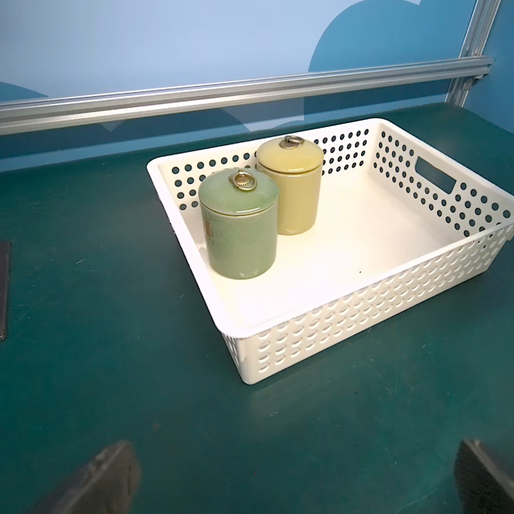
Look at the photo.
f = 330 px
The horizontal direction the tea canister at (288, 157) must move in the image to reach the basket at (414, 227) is right.
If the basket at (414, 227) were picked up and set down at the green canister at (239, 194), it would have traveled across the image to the left.
